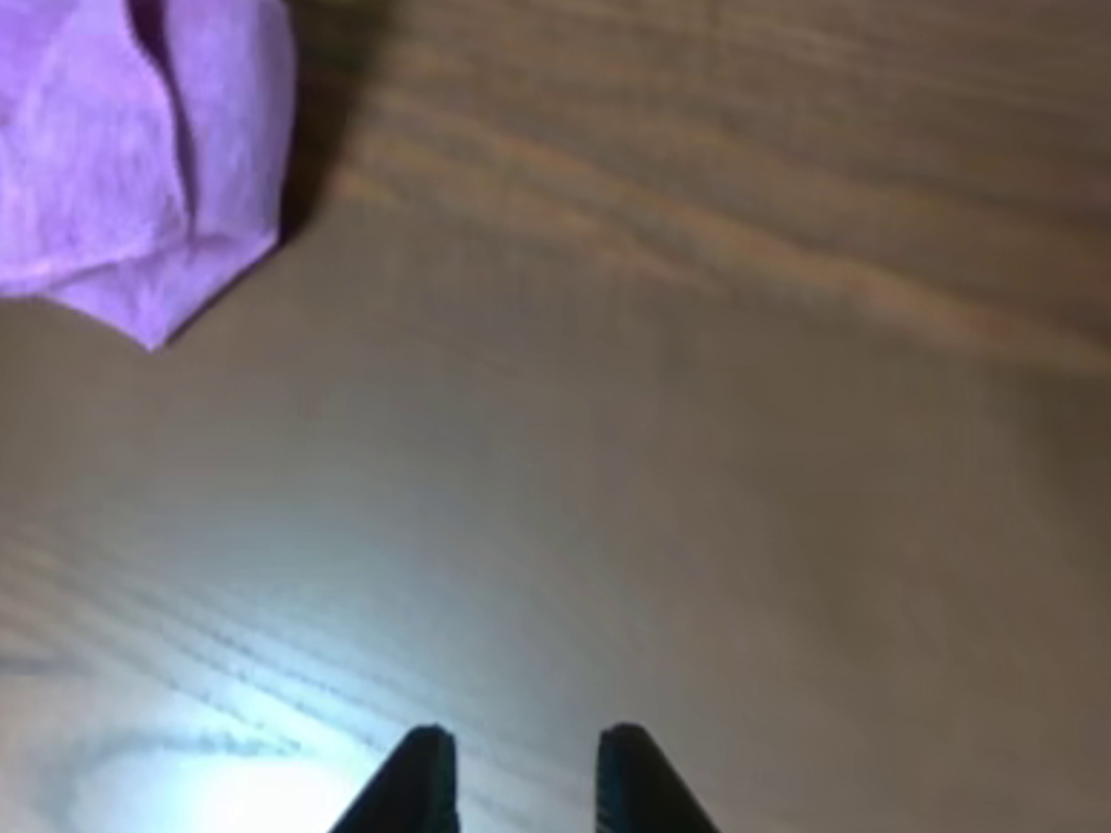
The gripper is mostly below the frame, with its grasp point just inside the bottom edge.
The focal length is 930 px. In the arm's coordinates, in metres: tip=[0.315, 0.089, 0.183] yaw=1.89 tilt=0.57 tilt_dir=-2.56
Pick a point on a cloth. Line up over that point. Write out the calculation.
Cloth: pixel (55, 110)
Where the gripper would land: (629, 641)
Offset right in the picture ≈ -0.163 m
Offset up in the picture ≈ 0.155 m
Picture right, in the arm's axes = (cos(yaw), sin(yaw)) = (cos(1.89), sin(1.89)) = (-0.314, 0.949)
Picture up, in the arm's axes = (-sin(yaw), cos(yaw)) = (-0.949, -0.314)
Move = offset right × picture right + offset up × picture up = -0.163 × (-0.314, 0.949) + 0.155 × (-0.949, -0.314) = (-0.096, -0.203) m
Goal = tip + move = (0.315, 0.089) + (-0.096, -0.203) = (0.219, -0.114) m
Length of the move = √((-0.096)² + (-0.203)²) = 0.225 m
Lined up before moving (within 0.02 m)? 0.225 ≥ 0.02, so no
